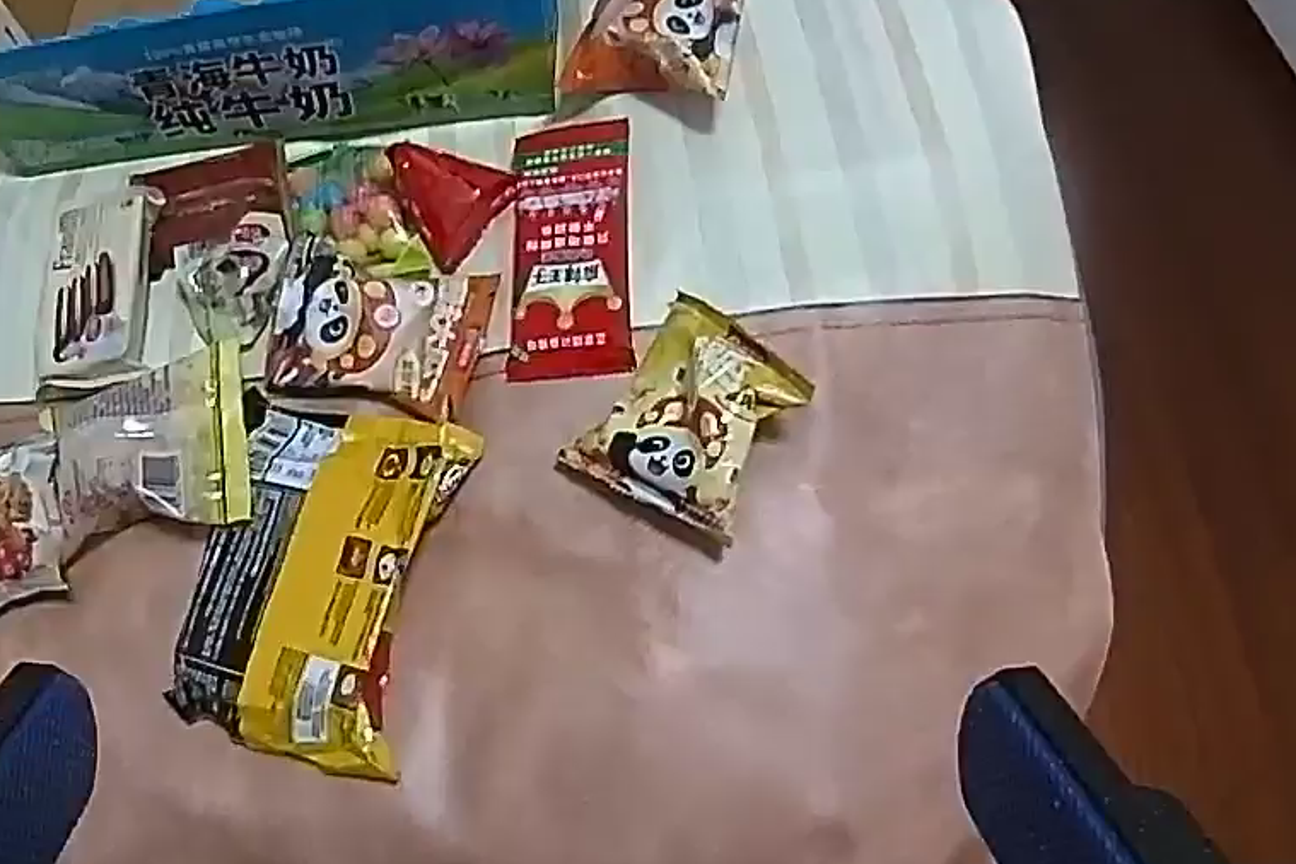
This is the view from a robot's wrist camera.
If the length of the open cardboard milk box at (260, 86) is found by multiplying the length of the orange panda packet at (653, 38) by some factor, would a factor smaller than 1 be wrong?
Yes
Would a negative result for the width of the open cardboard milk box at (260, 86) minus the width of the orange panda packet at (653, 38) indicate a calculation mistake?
Yes
